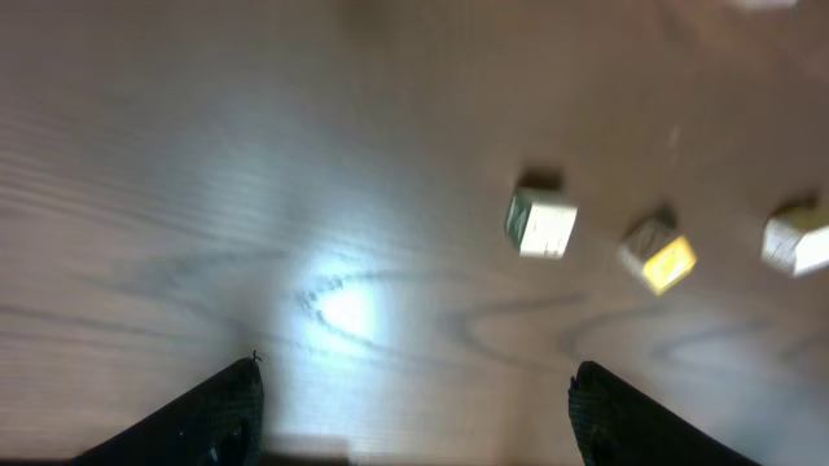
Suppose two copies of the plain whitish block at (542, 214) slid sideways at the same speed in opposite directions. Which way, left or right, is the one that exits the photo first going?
right

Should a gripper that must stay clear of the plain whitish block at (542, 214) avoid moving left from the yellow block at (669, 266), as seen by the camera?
yes

